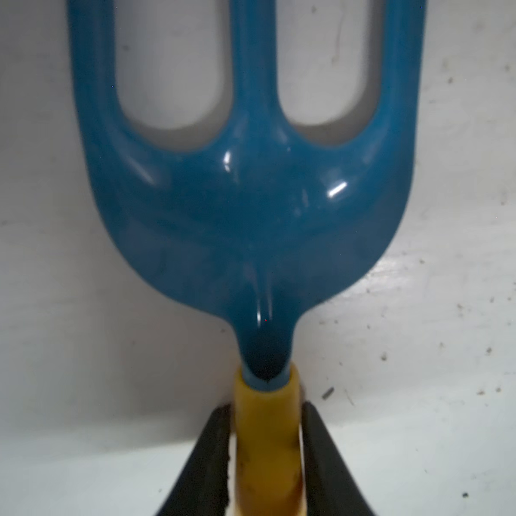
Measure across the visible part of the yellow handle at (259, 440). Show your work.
True span ≈ 1.7 cm
Edge pixels: (236, 441), (299, 440)
Span in pixels = √((299 − 236)² + (441 − 440)²) = 63 px
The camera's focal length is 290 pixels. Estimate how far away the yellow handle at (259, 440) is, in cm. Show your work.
Distance from the camera = focal length × true span / span in pixels = 290 × 1.7 / 63 = 7.8 cm
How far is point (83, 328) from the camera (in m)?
0.077
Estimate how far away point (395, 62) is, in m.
0.059
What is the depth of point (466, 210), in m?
0.076
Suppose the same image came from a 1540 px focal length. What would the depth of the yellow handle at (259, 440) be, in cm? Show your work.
Distance from the camera = focal length × true span / span in pixels = 1540 × 1.7 / 63 = 41.6 cm
